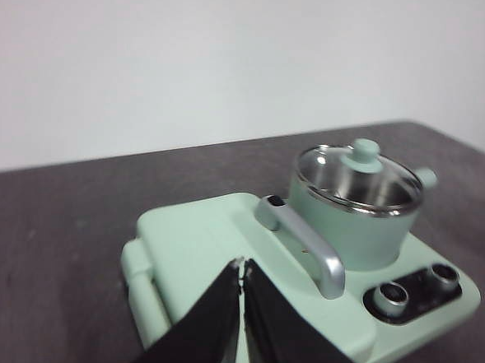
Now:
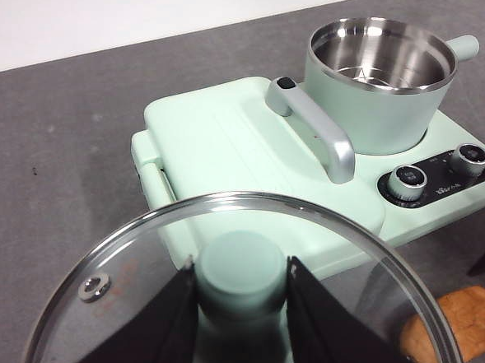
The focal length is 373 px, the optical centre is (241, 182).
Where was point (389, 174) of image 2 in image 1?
[373, 290]
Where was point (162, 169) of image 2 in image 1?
[153, 281]
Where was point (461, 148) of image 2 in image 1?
[433, 267]
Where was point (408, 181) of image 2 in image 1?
[392, 298]
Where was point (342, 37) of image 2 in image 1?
[321, 163]
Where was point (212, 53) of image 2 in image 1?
[196, 169]
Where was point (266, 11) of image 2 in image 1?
[244, 135]
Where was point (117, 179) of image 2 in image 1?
[97, 289]
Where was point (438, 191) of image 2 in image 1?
[419, 308]
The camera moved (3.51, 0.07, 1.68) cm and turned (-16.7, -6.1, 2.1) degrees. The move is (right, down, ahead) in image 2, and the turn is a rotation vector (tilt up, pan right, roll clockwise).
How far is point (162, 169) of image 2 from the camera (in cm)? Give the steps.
Match in image 1: (153, 281)
Lens distortion: small
With the camera's turn undone = (153, 281) rotated by (16.7, 6.1, -2.1) degrees = (198, 171)
Disparity in x = 198 - 162 = 36 px
Pixels from centre = 198 - 241 = -43 px
Depth = (focal length · move right - pixels from centre · move ahead) / disparity = (373 · 3.51 - (-43) · 1.68) / 36 = (1309.23 - (-72.24)) / 36 = 1381.47 / 36 = 38.4 cm
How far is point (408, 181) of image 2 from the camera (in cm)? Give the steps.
Match in image 1: (392, 298)
Lens distortion: small
With the camera's turn undone = (392, 298) rotated by (16.7, 6.1, -2.1) degrees = (435, 182)
Disparity in x = 435 - 408 = 27 px
Pixels from centre = 435 - 241 = 194 px
Depth = (focal length · move right - pixels from centre · move ahead) / disparity = (373 · 3.51 - 194 · 1.68) / 27 = (1309.23 - 325.92) / 27 = 983.31 / 27 = 36.4 cm
